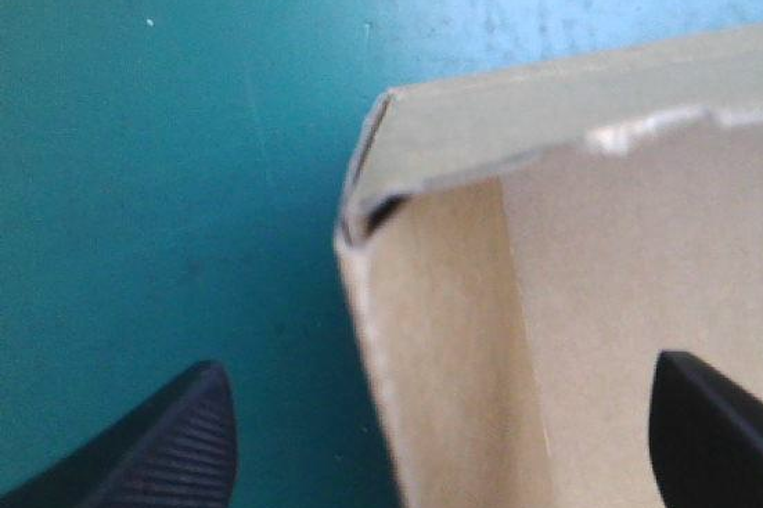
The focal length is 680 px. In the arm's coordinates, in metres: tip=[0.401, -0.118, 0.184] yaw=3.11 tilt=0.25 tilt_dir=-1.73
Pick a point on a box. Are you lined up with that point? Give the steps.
Box: pixel (555, 222)
Where the gripper would land: (431, 285)
Offset right in the image ~ 0.040 m
Offset up in the image ~ 0.020 m
Image right, in the arm's axes = (cos(yaw), sin(yaw)) = (cos(3.11), sin(3.11)) = (-1.000, 0.032)
Image up, in the arm's axes = (-sin(yaw), cos(yaw)) = (-0.032, -1.000)
Move = offset right * image right + offset up * image up = 0.040 * (-1.000, 0.032) + 0.020 * (-0.032, -1.000) = (-0.041, -0.019) m
Target = tip + move = (0.401, -0.118) + (-0.041, -0.019) = (0.360, -0.137) m
Length of the move = sqrt((-0.041)**2 + (-0.019)**2) = 0.045 m
Lined up (within 0.02 m)? 0.045 >= 0.02, so no
